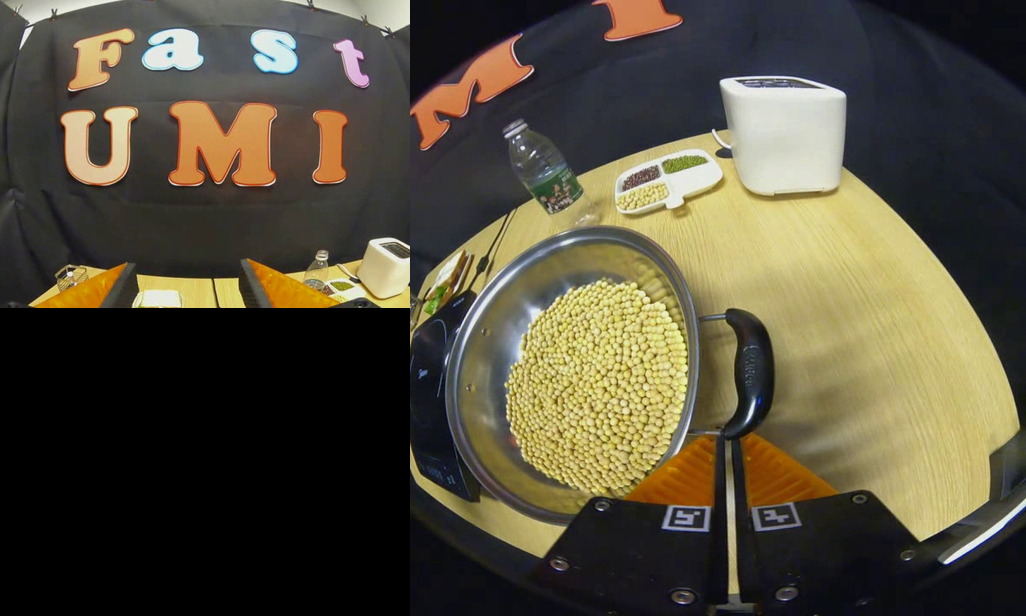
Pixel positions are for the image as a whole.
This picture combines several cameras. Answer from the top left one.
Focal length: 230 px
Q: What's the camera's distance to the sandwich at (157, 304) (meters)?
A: approx. 0.417 meters
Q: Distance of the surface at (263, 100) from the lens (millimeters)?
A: approx. 683 millimeters
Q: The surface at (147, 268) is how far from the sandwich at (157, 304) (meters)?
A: approx. 0.265 meters
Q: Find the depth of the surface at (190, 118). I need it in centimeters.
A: approx. 67.6 centimeters
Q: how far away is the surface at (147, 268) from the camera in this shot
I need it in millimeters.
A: approx. 664 millimeters
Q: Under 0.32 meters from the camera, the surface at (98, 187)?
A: nope
